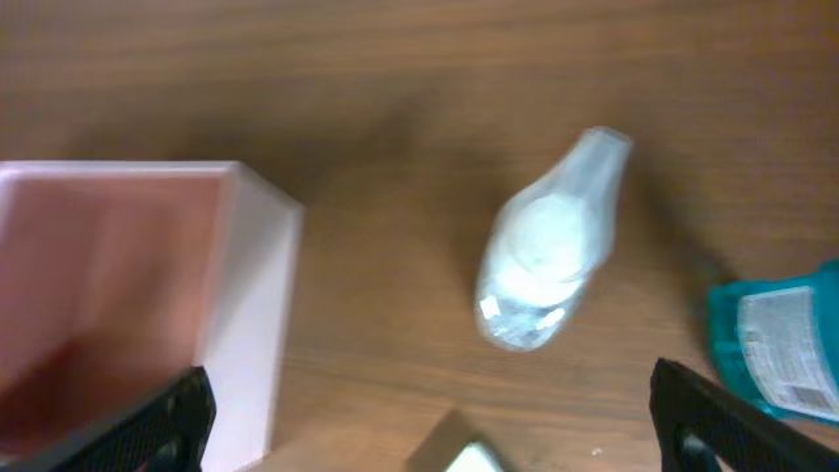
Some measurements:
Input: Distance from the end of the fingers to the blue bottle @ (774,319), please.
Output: The gap between the jaw tips and the blue bottle @ (774,319) is about 21.1 centimeters.
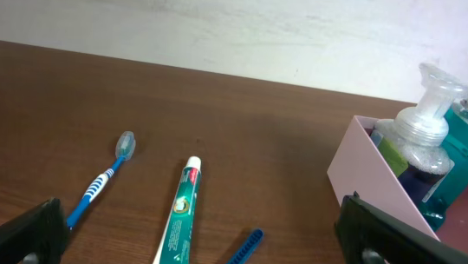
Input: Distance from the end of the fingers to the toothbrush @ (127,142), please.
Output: The gap between the jaw tips and the toothbrush @ (127,142) is about 27.4 centimeters.
